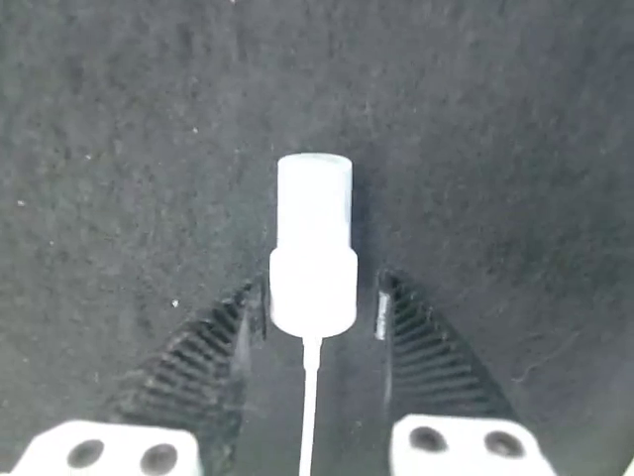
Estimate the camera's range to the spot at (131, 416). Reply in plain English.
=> The camera is 8.3cm from the spot at (131, 416).
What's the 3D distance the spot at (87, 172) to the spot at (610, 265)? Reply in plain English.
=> It comes to 14.6cm.
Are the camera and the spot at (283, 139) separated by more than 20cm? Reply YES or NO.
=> NO
